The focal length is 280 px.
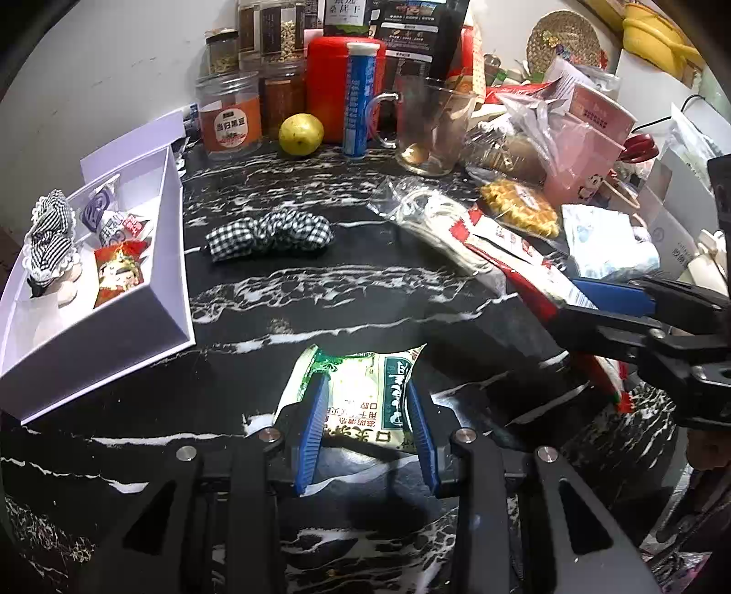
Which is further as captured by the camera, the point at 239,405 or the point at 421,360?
the point at 421,360

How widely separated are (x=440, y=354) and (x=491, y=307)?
0.060 metres

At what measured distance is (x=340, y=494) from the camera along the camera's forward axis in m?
0.114

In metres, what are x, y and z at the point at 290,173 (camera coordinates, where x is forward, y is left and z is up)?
(0.274, 0.081, 0.149)

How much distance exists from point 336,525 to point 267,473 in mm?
72

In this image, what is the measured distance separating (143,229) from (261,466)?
0.753ft

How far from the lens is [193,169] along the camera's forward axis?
284mm

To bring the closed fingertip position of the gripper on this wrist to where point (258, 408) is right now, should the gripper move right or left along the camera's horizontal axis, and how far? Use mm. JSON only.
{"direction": "left", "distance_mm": 56}

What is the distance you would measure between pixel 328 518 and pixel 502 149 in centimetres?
36.4

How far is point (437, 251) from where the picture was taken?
0.709 ft

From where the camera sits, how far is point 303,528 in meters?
0.102

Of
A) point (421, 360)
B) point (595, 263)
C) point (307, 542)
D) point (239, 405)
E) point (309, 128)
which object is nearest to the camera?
point (307, 542)

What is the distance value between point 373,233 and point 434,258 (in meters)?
0.054

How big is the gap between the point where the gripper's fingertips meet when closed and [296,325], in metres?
0.061

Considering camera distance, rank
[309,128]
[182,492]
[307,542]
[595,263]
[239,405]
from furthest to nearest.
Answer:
[309,128] → [595,263] → [239,405] → [307,542] → [182,492]

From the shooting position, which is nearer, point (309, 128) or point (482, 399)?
point (482, 399)

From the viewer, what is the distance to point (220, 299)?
0.568ft

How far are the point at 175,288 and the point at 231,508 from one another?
0.150 m

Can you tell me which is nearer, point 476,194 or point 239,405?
point 239,405

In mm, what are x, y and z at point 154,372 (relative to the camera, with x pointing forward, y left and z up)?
(137, 132, -40)

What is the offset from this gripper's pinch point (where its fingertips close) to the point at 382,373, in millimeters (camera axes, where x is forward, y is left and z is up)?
(2, -9, 4)

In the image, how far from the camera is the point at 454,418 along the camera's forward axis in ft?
0.289

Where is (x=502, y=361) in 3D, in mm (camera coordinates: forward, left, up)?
(164, -90, -33)

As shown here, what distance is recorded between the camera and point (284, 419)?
88mm

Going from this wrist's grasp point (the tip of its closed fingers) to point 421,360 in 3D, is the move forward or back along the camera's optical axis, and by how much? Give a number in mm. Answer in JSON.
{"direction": "forward", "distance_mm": 30}

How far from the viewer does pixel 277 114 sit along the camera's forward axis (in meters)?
0.302

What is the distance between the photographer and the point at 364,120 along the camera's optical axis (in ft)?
0.846
